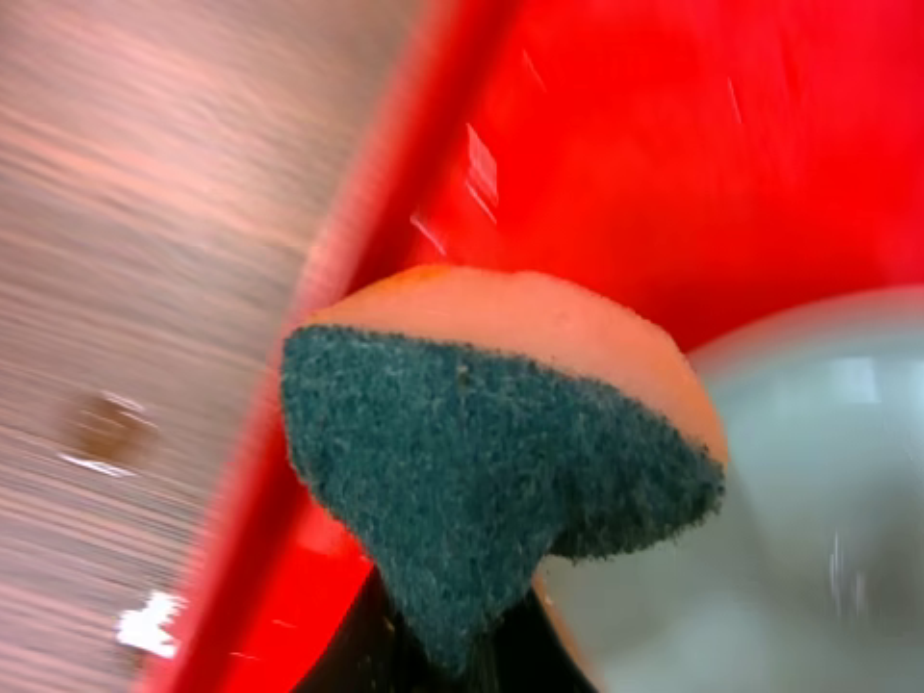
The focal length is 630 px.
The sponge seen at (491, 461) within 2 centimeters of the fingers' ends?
nope

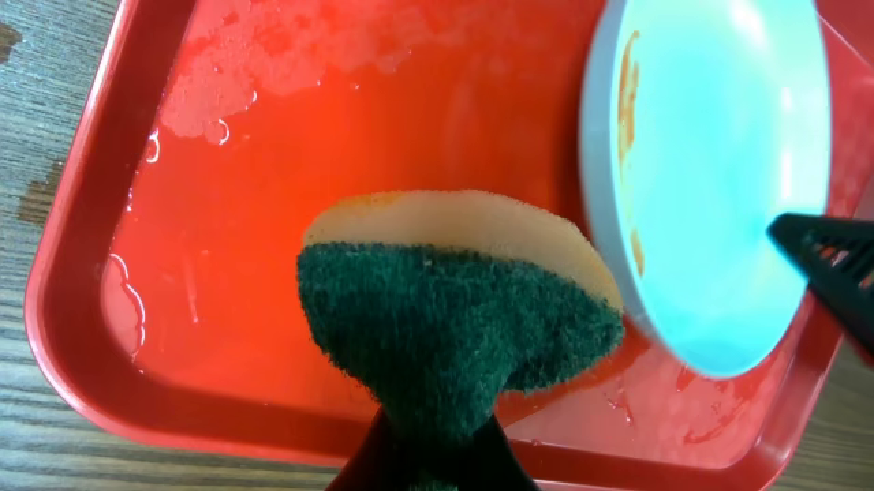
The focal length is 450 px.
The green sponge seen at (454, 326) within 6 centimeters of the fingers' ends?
yep

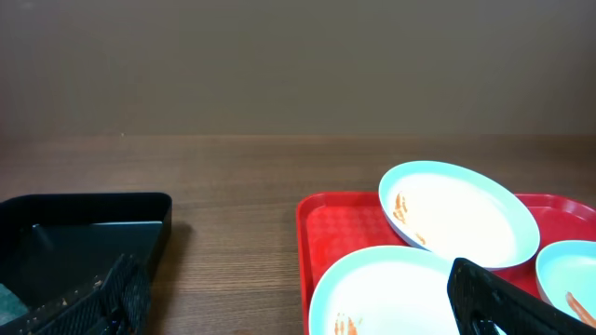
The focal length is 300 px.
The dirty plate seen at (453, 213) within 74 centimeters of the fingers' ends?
yep

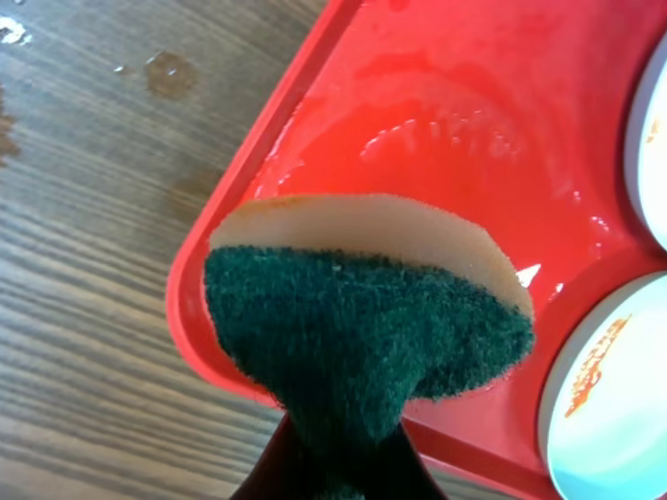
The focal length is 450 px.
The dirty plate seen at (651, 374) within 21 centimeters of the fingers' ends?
nope

